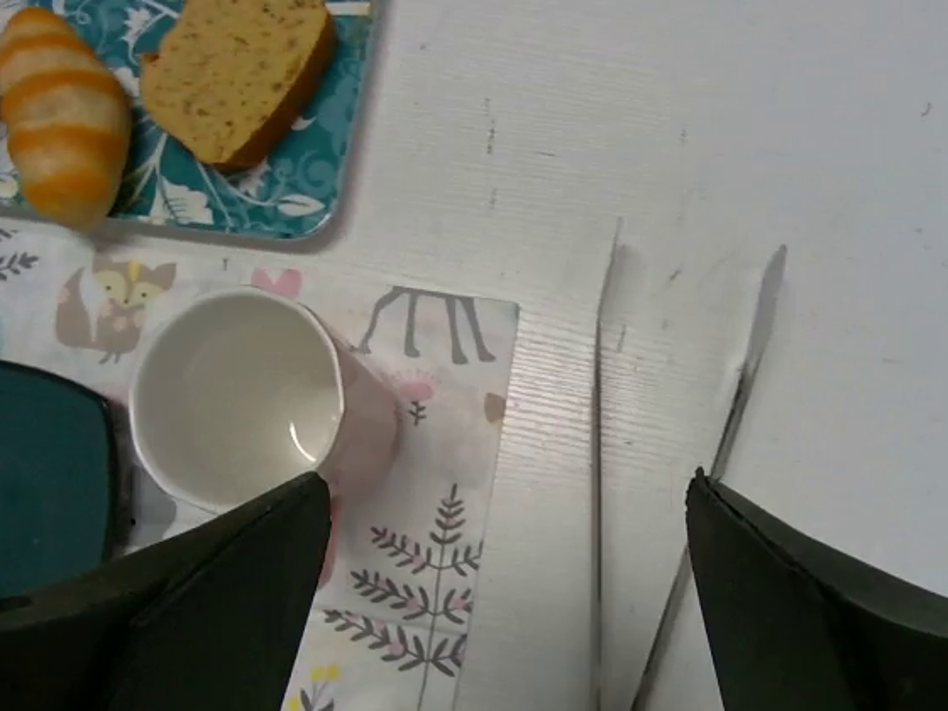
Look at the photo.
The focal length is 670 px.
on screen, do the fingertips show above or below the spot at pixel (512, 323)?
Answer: Below.
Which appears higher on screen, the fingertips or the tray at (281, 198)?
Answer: The tray at (281, 198).
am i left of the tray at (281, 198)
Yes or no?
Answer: No.
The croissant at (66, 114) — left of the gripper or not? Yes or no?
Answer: Yes.
